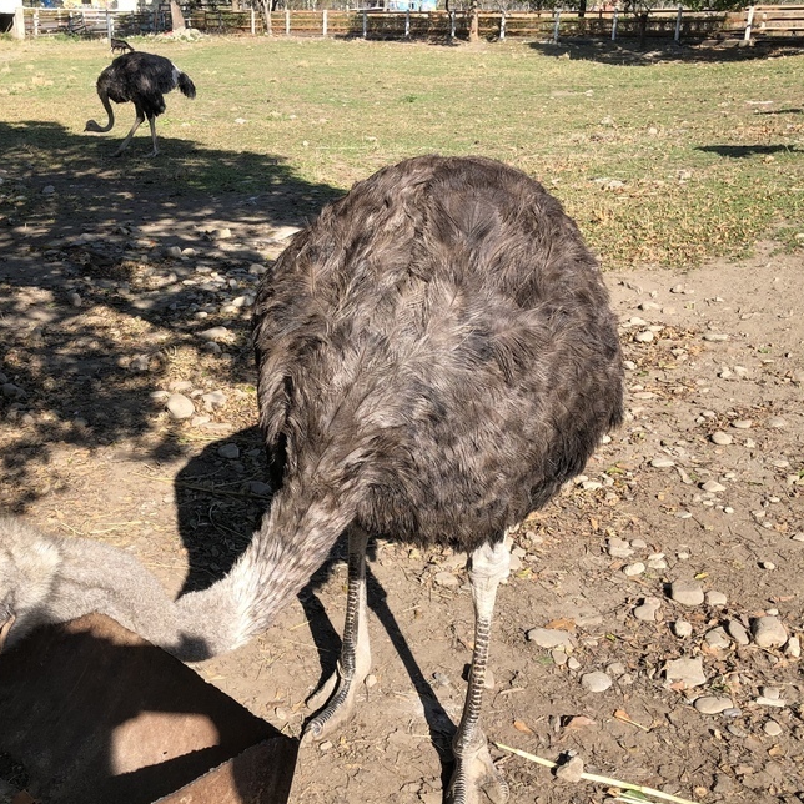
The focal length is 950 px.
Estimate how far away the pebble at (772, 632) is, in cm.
390.3
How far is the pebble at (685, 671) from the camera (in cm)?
376.2
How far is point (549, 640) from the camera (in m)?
3.990
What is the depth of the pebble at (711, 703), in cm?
359.6
